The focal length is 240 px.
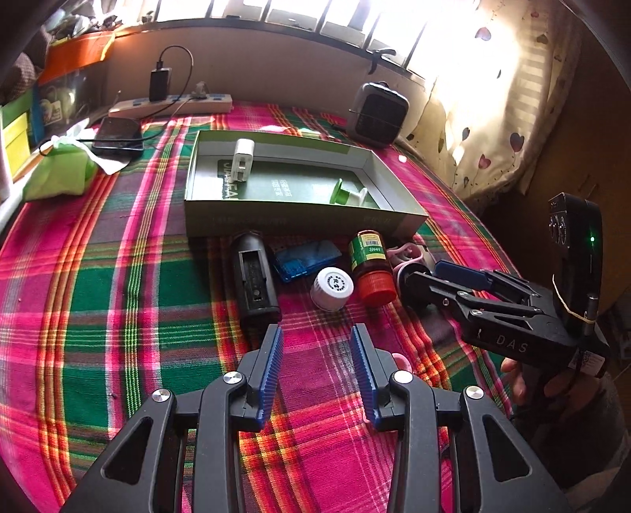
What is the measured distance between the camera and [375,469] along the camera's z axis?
10.6cm

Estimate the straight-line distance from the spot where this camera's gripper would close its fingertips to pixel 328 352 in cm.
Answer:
3.0

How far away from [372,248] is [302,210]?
0.06m

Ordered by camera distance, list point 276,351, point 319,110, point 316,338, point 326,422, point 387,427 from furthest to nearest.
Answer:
point 319,110
point 316,338
point 326,422
point 276,351
point 387,427

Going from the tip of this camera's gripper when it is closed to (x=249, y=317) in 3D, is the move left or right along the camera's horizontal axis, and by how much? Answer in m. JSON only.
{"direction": "left", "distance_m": 0.037}

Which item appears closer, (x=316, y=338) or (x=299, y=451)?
(x=299, y=451)

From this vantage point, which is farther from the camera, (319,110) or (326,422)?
(319,110)

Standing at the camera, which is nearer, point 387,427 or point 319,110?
point 387,427

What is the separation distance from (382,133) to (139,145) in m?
0.44

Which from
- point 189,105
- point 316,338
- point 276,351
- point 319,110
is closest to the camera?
point 276,351

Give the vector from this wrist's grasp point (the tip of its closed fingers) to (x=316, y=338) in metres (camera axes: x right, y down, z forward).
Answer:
(0.001, 0.011, 0.024)

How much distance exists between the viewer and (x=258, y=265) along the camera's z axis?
0.502 ft

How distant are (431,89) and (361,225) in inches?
25.39

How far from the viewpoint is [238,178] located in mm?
234

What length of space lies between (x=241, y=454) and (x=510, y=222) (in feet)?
3.77

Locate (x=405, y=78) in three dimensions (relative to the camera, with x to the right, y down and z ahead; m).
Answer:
(0.269, -0.563, 0.521)

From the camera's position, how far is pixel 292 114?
0.47m

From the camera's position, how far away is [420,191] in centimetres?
38.5

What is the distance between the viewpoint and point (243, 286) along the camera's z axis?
5.60 inches

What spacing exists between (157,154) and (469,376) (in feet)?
1.35

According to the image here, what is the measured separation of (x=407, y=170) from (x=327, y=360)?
1.393 ft

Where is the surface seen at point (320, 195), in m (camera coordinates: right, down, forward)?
(0.006, -0.080, 0.262)

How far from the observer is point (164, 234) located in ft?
0.55

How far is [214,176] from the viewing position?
22.8 centimetres

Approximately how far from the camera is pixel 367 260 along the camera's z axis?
178 millimetres

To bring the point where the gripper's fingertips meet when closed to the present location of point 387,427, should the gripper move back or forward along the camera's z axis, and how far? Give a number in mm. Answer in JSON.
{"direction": "back", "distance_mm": 67}

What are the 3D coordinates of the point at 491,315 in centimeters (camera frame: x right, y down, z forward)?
(10.2, 2.7, 11.2)
